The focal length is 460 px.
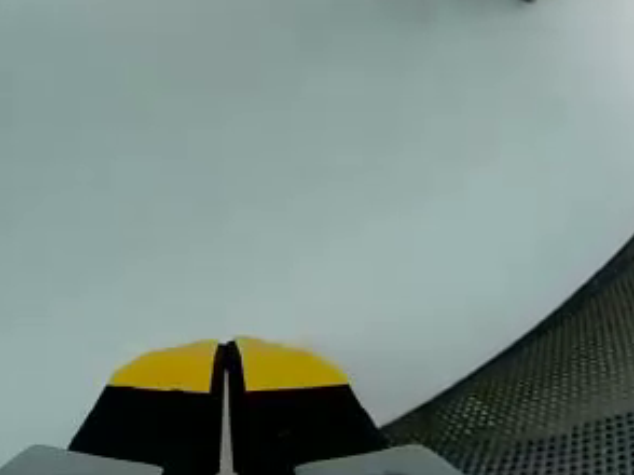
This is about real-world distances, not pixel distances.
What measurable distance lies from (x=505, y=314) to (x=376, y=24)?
0.15 metres

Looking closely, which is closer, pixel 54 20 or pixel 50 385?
pixel 50 385

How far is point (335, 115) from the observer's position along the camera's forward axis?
18.6cm

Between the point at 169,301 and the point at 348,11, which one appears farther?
the point at 348,11

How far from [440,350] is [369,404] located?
0.099 ft

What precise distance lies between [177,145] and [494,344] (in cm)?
14.5

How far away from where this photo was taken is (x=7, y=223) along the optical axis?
0.15 metres

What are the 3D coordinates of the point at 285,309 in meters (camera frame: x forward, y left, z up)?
(0.155, 0.010, -0.025)

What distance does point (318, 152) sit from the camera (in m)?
0.18

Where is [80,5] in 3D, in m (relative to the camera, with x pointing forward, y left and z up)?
(0.203, 0.128, 0.126)

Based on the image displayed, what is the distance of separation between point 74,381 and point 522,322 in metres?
0.16

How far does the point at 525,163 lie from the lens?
185 mm

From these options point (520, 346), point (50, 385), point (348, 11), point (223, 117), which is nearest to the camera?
point (50, 385)

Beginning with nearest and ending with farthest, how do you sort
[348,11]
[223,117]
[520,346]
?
[520,346] → [223,117] → [348,11]

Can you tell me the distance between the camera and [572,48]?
21.7 centimetres

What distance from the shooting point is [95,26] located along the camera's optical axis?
0.20 m

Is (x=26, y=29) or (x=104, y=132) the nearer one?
(x=104, y=132)

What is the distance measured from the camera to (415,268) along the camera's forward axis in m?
0.16

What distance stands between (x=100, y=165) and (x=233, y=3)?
0.11 metres

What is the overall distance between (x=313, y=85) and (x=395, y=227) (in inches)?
2.86

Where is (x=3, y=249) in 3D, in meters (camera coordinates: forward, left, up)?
(0.150, 0.122, -0.010)

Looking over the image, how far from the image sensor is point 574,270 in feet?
0.55

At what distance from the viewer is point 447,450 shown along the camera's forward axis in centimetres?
14.2
